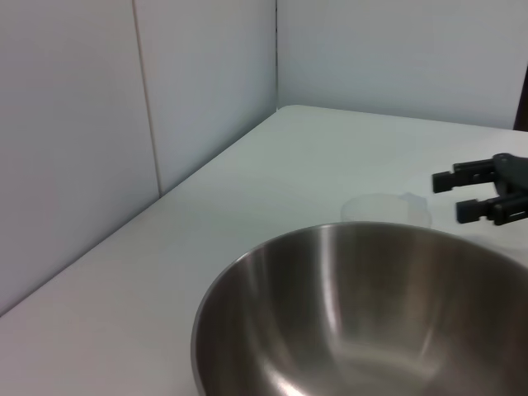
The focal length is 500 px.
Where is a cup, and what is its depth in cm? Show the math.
Position in the image: (387, 208)
Edge pixels: (344, 204), (430, 211)
Apparent size = √((430 - 344)² + (211 - 204)²) = 86 px
Physical size ≈ 9.1 cm
Distance from the camera = focal length × physical size / apparent size = 500 × 9.1 / 86 = 52.9 cm
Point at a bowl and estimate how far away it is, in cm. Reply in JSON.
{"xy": [371, 313], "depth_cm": 37.3}
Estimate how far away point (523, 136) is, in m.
0.716
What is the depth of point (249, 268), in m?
0.333
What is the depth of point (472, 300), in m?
0.340
